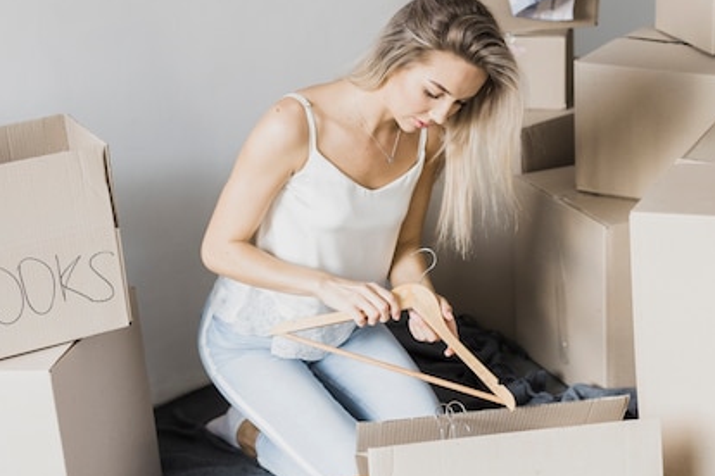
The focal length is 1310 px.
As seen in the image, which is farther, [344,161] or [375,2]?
[375,2]

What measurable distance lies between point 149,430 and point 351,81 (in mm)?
699

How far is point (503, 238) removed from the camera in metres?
2.69

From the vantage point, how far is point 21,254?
1.89 metres

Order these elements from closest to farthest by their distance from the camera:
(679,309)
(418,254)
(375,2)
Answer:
(679,309) < (418,254) < (375,2)

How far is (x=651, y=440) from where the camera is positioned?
69.6 inches

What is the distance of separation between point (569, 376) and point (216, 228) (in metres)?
0.84

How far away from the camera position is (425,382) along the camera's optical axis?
2315 millimetres

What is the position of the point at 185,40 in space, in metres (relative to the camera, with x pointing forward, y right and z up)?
(2.47, -0.32, 0.37)

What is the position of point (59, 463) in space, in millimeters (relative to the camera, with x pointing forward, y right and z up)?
(1919, -436, -330)

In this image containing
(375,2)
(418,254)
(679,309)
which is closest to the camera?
(679,309)

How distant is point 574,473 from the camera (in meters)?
1.76

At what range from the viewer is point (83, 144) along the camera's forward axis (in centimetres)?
208

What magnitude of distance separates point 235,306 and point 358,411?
27cm

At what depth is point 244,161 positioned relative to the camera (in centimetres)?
201

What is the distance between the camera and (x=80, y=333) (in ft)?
6.45

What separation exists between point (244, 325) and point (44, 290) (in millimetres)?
366

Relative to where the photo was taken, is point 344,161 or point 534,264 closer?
point 344,161

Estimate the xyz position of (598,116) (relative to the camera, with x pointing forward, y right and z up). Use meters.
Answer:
(2.41, 0.44, 0.22)

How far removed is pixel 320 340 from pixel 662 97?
2.45 ft

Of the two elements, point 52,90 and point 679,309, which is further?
point 52,90

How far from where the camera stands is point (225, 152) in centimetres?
258

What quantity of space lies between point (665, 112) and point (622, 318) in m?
0.38
